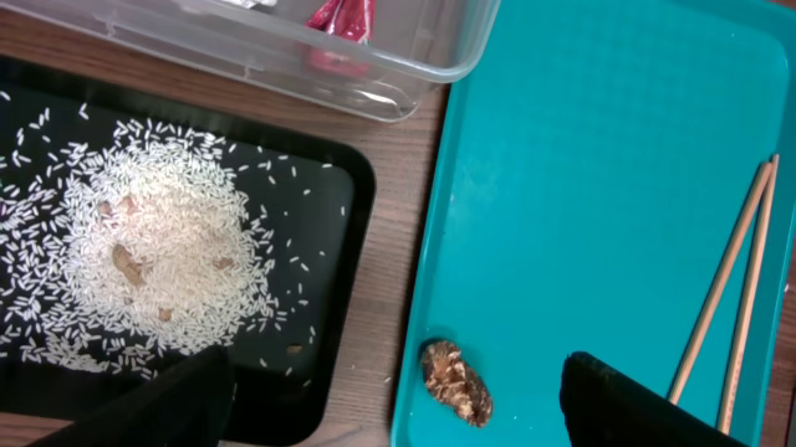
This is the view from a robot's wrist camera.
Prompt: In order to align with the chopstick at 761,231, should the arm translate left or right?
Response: right

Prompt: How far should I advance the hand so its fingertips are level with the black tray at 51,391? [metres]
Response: around 0.10 metres

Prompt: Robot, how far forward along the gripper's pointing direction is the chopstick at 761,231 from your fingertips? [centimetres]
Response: around 23 centimetres

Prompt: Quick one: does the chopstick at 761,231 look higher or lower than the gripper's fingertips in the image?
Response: higher

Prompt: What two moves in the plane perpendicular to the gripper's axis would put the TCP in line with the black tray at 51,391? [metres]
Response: left: 0.21 metres; down: 0.13 metres

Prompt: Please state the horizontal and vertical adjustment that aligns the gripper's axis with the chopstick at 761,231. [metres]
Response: right: 0.30 metres; down: 0.08 metres

